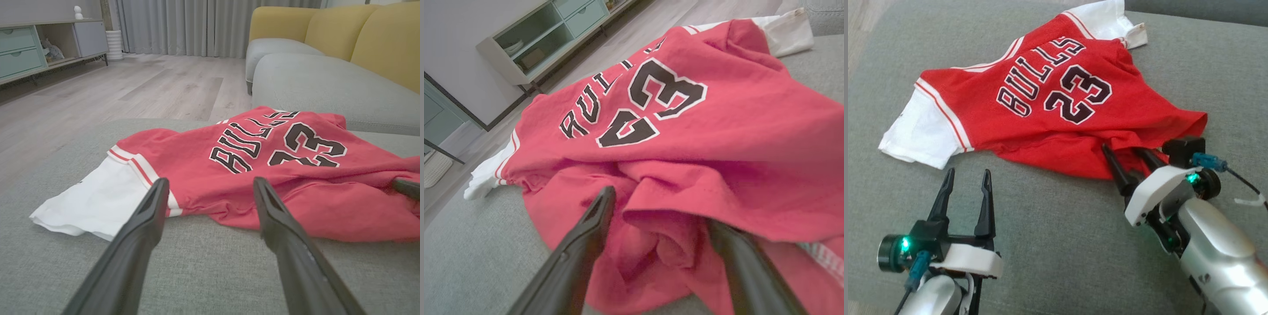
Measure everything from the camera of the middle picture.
1. camera to the point at (x=465, y=246) distance pls
Give it in cm. Just the number.
24.3
2. what depth is the garment seen at (x=682, y=166) at
Give it in cm. Just the number.
10.1
3. Determine whether the point at (x=788, y=133) is positioned at a distance of less than 6 centimetres from the camera. Answer yes or no.
No.
4. Tell me whether the point at (x=679, y=131) is closer to the camera than the point at (x=567, y=22). Answer yes or no.
Yes.
5. Of the point at (x=760, y=263) and the point at (x=563, y=43), which has the smaller depth?
point at (x=760, y=263)
6. Estimate how far from the lens the point at (x=468, y=62) is. Give it in cm. Just the number.
176.9
7. Measure the garment seen at (x=682, y=166) to the point at (x=788, y=133), straight line. Give it in cm. Just the number.
4.5
